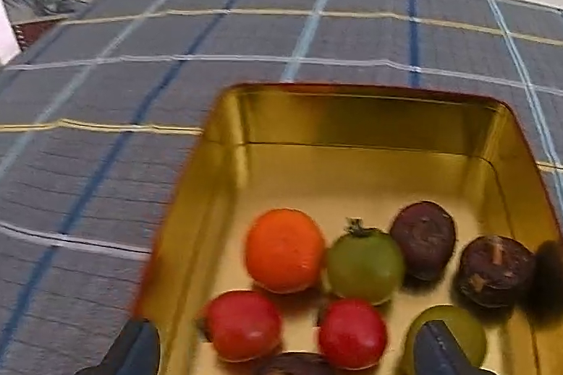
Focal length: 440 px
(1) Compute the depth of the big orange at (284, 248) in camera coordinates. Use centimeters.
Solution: 20 centimeters.
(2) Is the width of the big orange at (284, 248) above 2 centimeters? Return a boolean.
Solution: True
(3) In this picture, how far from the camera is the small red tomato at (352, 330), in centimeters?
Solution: 18 centimeters.
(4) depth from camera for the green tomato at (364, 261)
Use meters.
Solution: 0.19 meters.
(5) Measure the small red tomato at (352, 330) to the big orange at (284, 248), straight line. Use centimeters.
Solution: 5 centimeters.
